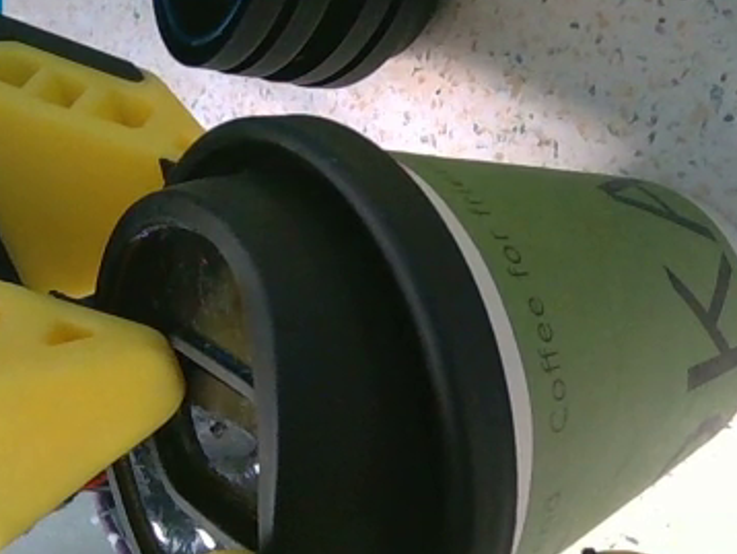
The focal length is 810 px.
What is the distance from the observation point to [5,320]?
112mm

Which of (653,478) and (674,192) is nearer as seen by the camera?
(653,478)

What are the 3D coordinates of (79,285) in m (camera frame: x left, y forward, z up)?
(0.061, 0.173, -0.002)

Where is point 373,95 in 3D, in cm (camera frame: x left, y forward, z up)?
(-0.2, 26.5, 5.9)

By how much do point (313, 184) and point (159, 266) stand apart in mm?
29

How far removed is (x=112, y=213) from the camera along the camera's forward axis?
15.8 cm

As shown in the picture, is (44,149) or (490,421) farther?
(44,149)

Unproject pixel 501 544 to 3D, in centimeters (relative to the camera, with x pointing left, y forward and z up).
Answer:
(-1.5, 8.9, -3.0)

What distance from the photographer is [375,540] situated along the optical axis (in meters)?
0.088

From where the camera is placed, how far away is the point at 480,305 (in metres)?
0.093

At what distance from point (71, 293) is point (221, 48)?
0.246ft

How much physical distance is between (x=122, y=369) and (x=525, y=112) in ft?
0.457

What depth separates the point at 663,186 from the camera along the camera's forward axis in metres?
0.172

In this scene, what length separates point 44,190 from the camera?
158mm

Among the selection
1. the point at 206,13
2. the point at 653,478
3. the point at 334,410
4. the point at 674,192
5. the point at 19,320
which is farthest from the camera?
the point at 206,13

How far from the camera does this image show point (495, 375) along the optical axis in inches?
3.55

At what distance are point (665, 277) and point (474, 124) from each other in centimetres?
11.0

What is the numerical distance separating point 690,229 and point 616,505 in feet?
0.185

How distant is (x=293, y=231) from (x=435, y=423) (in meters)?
0.027

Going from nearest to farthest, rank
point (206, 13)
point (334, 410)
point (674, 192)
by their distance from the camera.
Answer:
point (334, 410), point (674, 192), point (206, 13)

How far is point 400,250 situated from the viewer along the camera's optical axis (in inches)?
3.61

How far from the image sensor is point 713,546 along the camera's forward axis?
18.6 cm

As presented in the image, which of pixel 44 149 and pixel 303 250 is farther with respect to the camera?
pixel 44 149
